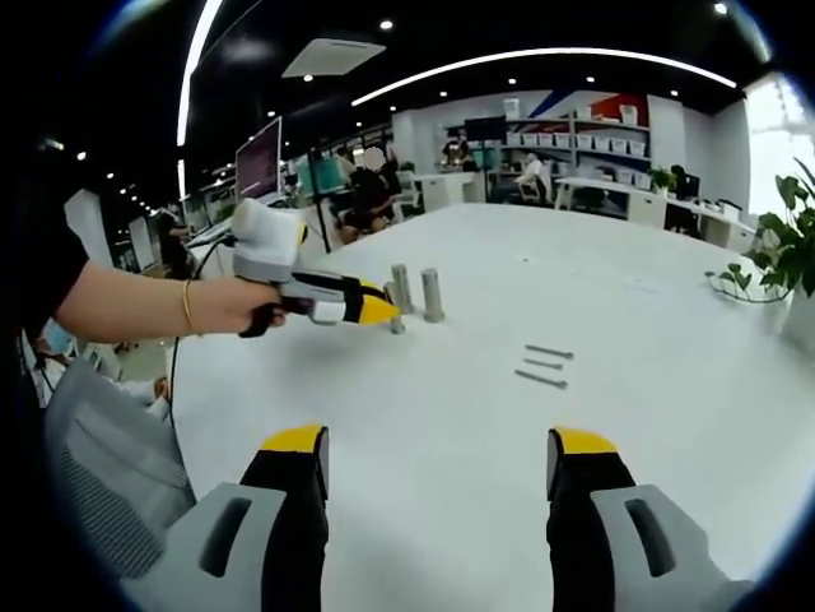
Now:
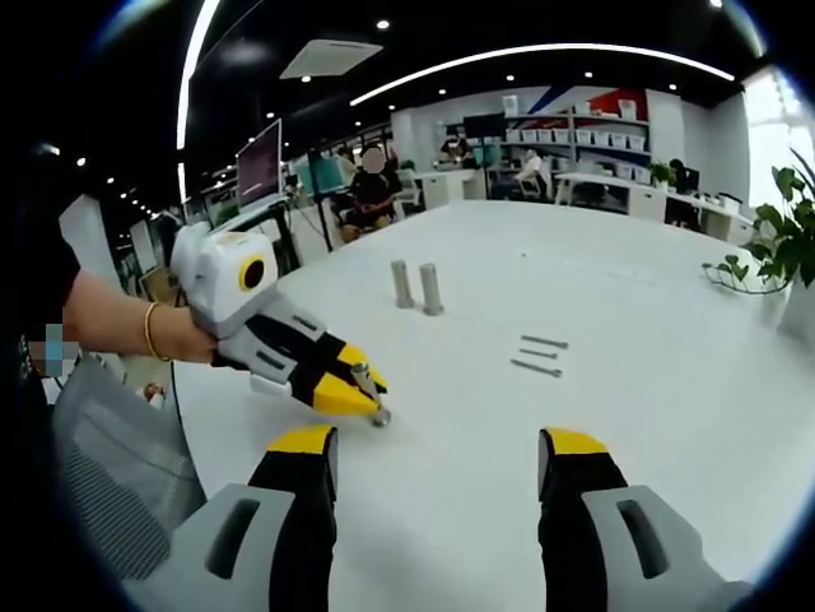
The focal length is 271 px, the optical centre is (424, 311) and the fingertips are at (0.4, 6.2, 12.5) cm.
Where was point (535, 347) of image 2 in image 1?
[539, 357]
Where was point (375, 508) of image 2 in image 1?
[374, 512]
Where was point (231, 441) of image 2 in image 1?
[224, 445]
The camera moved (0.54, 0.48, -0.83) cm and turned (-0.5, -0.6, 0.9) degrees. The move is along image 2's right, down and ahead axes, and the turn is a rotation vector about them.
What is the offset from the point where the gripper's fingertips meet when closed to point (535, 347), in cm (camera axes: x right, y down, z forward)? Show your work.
Same point in image 1: (539, 357)
Lens distortion: small
Without the rotation = (539, 357) rotated by (0.5, 0.6, -0.9) degrees = (543, 353)
Disparity in x = 543 - 535 = 8 px, too small to triangulate
Estimated depth ≈ 26.7 cm
Right of the camera ≈ 11.6 cm
Down from the camera ≈ 3.8 cm
Offset = (right, down, depth) - fingertips = (11.6, 3.8, 26.7) - (0.4, 6.2, 12.5) = (11.2, -2.4, 14.2) cm
Between the fingers? no
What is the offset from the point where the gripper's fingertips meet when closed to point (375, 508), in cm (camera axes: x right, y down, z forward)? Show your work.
Same point in image 1: (374, 512)
Lens distortion: too large to triangulate
Estimated depth ≈ 14.8 cm
Right of the camera ≈ -3.4 cm
Down from the camera ≈ 13.5 cm
Offset = (right, down, depth) - fingertips = (-3.4, 13.5, 14.8) - (0.4, 6.2, 12.5) = (-3.8, 7.3, 2.3) cm
Between the fingers? no
